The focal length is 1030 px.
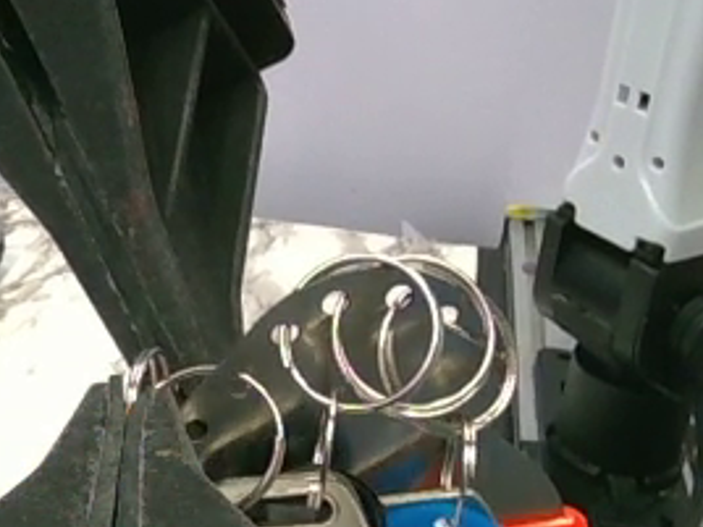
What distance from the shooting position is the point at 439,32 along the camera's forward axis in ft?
2.560

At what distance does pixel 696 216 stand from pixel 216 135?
0.315m

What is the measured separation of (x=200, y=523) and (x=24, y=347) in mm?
553

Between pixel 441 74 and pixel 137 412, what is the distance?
27.15 inches

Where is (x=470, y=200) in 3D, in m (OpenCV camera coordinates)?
(0.091, -0.049, 0.841)

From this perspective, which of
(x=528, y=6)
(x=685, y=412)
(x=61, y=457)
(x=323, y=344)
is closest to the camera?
(x=61, y=457)

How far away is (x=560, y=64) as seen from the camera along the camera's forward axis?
0.787 m

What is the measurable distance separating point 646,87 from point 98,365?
13.38 inches

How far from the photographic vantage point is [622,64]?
0.460 meters

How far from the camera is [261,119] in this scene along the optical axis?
0.696 ft

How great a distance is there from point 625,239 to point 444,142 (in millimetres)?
349

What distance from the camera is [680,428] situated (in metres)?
0.544

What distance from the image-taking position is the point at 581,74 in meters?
0.789

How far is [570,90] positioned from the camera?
79.7 centimetres

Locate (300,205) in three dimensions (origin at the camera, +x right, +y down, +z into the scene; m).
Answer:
(-0.044, -0.047, 0.850)

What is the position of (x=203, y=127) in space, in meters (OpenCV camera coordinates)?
(-0.030, -0.027, 0.204)

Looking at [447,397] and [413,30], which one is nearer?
[447,397]

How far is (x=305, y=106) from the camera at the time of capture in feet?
2.664

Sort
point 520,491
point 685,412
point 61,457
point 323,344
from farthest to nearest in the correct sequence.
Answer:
1. point 685,412
2. point 520,491
3. point 323,344
4. point 61,457

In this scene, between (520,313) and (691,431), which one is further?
(520,313)

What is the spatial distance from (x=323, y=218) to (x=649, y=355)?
0.401 m

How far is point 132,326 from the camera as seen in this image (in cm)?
16.3

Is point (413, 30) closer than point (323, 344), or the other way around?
point (323, 344)
